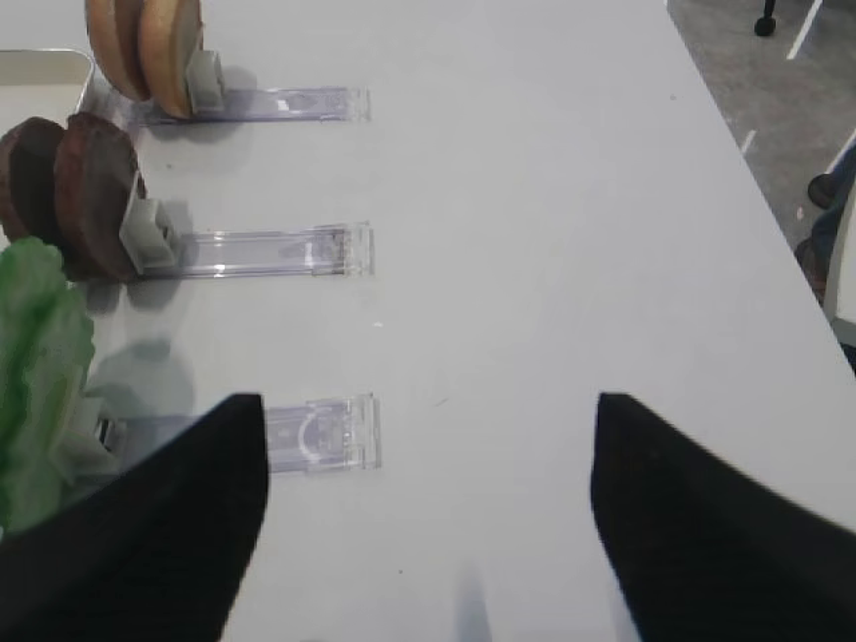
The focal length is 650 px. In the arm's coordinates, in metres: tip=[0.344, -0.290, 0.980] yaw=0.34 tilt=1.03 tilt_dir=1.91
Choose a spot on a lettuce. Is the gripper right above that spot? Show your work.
Lettuce: pixel (39, 368)
Going straight down, the gripper lands at: (422, 633)
Gap right in the image ≈ -0.138 m
Gap up in the image ≈ 0.069 m
Image right, in the arm's axes = (cos(yaw), sin(yaw)) = (cos(0.34), sin(0.34)) = (0.943, 0.333)
Image up, in the arm's axes = (-sin(yaw), cos(yaw)) = (-0.333, 0.943)
Move = gap right × image right + gap up × image up = -0.138 × (0.943, 0.333) + 0.069 × (-0.333, 0.943) = (-0.153, 0.019) m
New position = tip + move = (0.344, -0.290) + (-0.153, 0.019) = (0.191, -0.271) m
Length of the move = √((-0.153)² + 0.019²) = 0.154 m
Lined up (within 0.02 m)? 0.154 ≥ 0.02, so no
